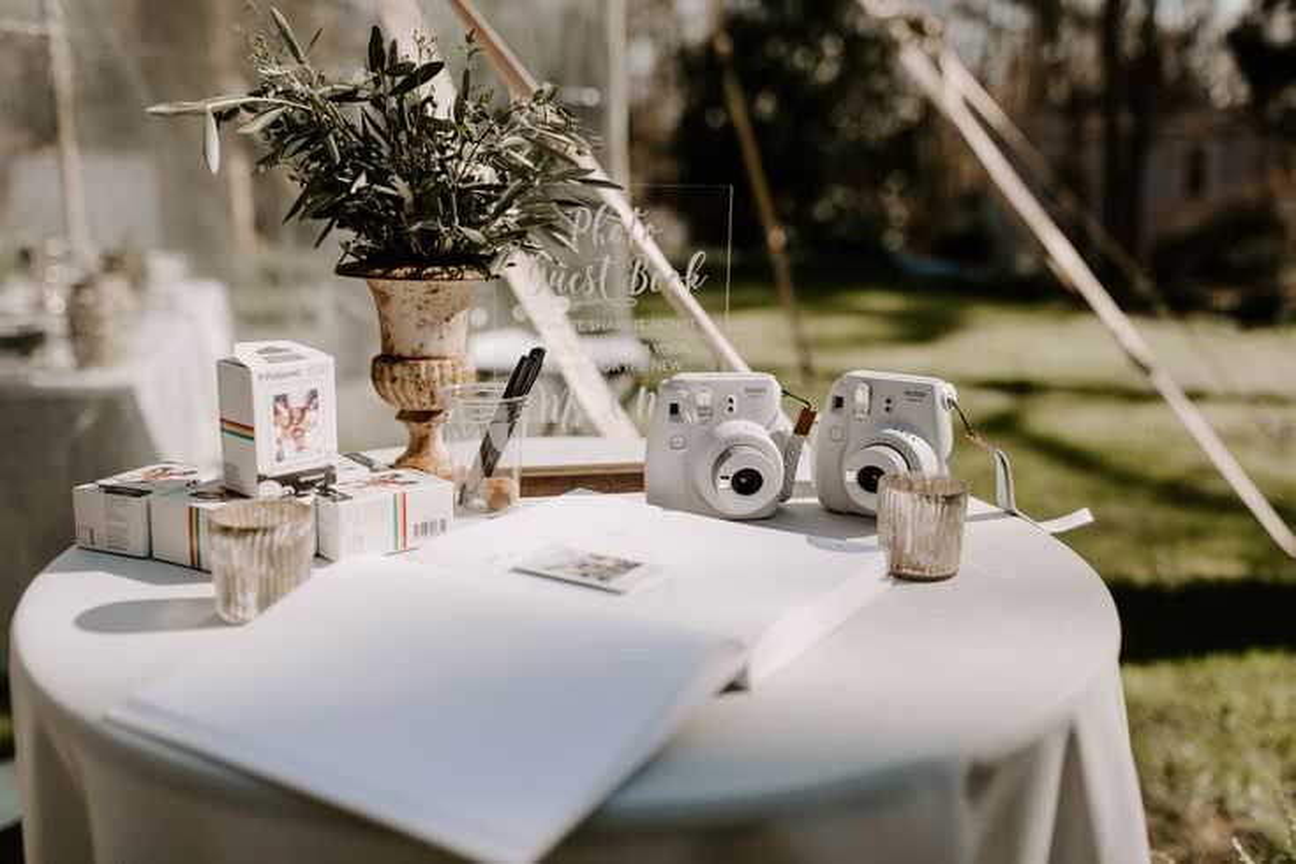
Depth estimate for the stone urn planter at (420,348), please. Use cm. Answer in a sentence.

Relative to the camera, the stone urn planter at (420,348) sits at a depth of 152.1 cm.

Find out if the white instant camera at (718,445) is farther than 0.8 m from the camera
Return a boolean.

True

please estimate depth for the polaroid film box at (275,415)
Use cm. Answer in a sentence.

The estimated depth of the polaroid film box at (275,415) from the camera is 138.5 cm.

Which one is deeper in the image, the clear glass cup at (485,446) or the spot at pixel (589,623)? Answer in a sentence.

Out of the spot at pixel (589,623) and the clear glass cup at (485,446), the one further from the camera is the clear glass cup at (485,446).

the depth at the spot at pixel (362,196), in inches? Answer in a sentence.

Seen from the camera, the spot at pixel (362,196) lies at a depth of 57.7 in.

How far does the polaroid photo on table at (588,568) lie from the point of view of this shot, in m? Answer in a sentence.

The polaroid photo on table at (588,568) is at a depth of 1.291 m.

